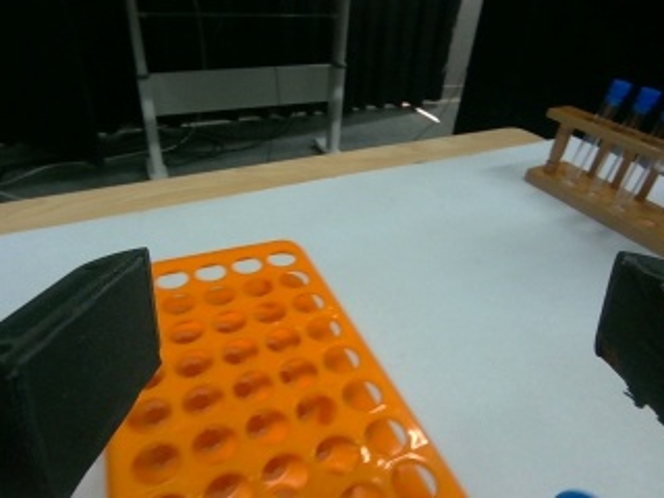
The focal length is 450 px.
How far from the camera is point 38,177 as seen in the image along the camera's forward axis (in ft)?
5.633

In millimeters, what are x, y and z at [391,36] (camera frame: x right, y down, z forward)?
(312, -1121, 2369)

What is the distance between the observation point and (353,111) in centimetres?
250.7

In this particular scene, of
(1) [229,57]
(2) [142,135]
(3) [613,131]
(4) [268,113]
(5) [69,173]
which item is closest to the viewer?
(3) [613,131]

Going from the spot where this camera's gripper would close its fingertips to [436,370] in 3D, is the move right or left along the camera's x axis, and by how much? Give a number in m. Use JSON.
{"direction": "right", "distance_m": 0.056}

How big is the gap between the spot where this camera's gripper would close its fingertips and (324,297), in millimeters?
149

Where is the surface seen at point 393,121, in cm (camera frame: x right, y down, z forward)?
(33.7, -70.1, 247.7)

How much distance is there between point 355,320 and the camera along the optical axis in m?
0.316

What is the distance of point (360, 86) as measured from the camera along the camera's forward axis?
2.441 m

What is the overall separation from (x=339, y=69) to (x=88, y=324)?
1.872 meters

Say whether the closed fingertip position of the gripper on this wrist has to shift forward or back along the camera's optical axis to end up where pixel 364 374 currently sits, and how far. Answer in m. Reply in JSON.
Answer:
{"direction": "forward", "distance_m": 0.104}

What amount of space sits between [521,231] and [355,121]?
2.113 metres

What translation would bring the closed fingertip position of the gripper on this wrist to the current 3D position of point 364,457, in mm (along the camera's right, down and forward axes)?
(3, 77, 69)

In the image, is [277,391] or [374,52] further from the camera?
[374,52]

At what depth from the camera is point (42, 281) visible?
326 millimetres

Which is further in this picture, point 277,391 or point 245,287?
point 245,287

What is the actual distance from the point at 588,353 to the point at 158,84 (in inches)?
64.44

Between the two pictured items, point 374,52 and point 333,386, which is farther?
point 374,52

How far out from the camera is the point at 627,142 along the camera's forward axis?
41.6 centimetres

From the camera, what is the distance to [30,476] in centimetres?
5.9

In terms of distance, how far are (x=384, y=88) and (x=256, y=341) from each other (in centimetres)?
250.9

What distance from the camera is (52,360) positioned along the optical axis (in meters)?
0.061

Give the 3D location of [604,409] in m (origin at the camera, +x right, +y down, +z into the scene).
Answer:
(0.164, 0.097, 0.268)

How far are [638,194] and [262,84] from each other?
152.3 cm

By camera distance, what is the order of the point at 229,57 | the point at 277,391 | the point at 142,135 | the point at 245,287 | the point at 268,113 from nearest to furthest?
the point at 277,391 < the point at 245,287 < the point at 229,57 < the point at 142,135 < the point at 268,113

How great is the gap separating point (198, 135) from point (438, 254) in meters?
1.936

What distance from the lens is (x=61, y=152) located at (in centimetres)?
160.5
